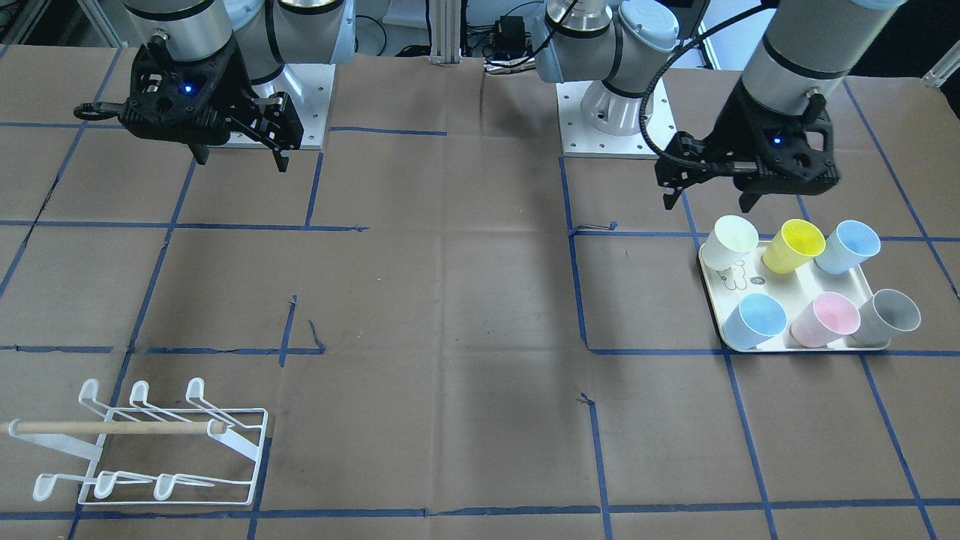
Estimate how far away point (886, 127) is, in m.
1.16
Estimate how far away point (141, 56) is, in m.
0.45
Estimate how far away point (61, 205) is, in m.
0.96
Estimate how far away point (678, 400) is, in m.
0.83
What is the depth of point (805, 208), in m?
1.04
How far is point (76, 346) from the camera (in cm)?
83.1
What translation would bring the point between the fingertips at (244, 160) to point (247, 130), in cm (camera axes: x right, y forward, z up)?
3.5, -7.0, 1.7
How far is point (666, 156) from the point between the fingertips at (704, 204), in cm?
10.2
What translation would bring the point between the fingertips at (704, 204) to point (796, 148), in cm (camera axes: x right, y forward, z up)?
5.7, -8.6, 4.5
